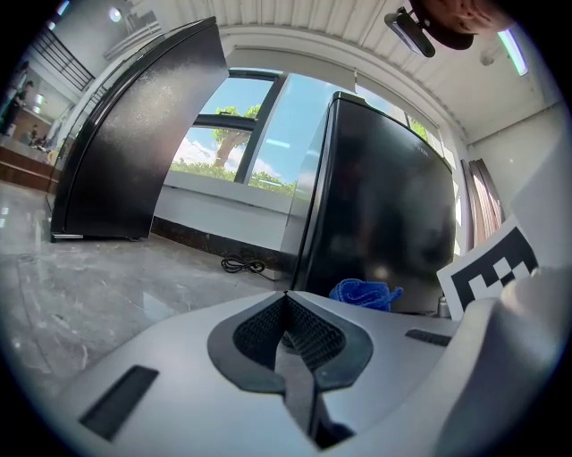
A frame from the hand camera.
(1) Give the depth of the point at column 385, row 262 relative to the camera. [cm]
Solution: About 18.0cm from the camera.
(2) does the point at column 366, row 153 sit further than 8cm away from the lens
(yes/no)
Solution: Yes
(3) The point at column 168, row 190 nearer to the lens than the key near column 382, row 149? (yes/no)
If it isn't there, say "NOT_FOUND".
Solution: NOT_FOUND
(4) Give the depth of the tree near column 221, row 143 relative to the camera. [cm]
If it isn't there, say "NOT_FOUND".
Solution: Approximately 102.4cm.
